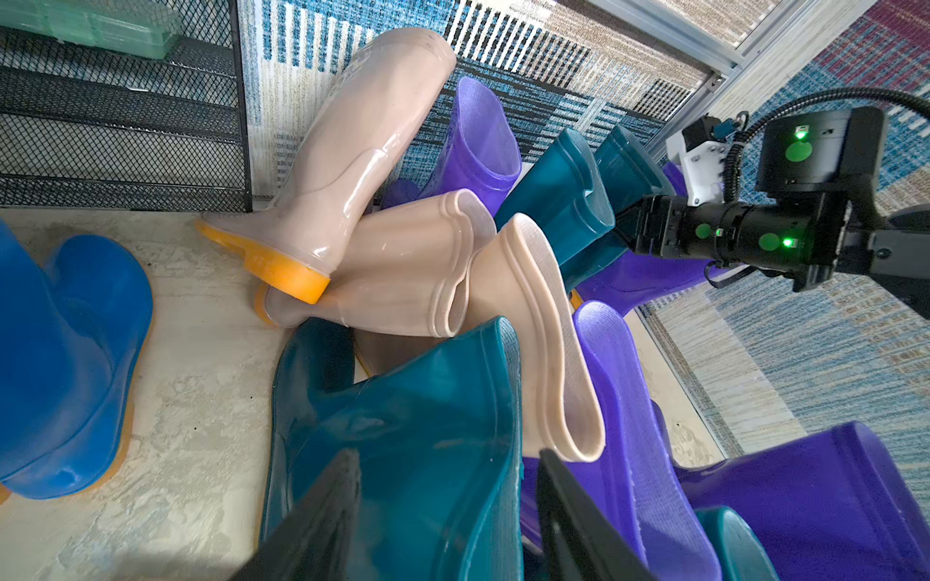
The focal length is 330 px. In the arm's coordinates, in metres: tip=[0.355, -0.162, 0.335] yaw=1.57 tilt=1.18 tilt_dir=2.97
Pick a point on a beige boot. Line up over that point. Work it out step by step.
Beige boot: at (292, 240)
Spot straight below the gripper: (330, 534)
Gap right in the image ≈ -0.093 m
Gap up in the image ≈ 0.193 m
Image right, in the arm's axes = (cos(yaw), sin(yaw)) = (cos(1.57), sin(1.57)) = (0.001, 1.000)
Image up, in the arm's axes = (-sin(yaw), cos(yaw)) = (-1.000, 0.001)
Move = gap right · image right + gap up · image up = -0.093 · (0.001, 1.000) + 0.193 · (-1.000, 0.001) = (-0.193, -0.093) m
New position = tip + move = (0.355, -0.162) + (-0.193, -0.093) = (0.162, -0.255) m
Distance to move = √((-0.193)² + (-0.093)²) = 0.214 m
Lined up already (within 0.02 m)? 0.214 ≥ 0.02, so no
